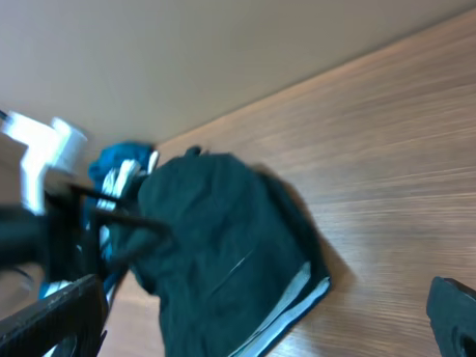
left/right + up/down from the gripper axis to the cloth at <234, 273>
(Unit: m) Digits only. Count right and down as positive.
-0.050, 0.217

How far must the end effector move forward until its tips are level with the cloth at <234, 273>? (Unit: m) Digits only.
0.251

